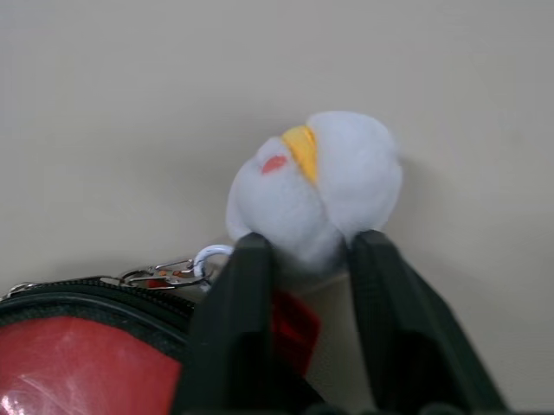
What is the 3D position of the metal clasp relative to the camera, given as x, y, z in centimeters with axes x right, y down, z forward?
(-3.6, 2.3, 11.6)

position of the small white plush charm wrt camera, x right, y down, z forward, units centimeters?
(1.1, -0.6, 8.9)

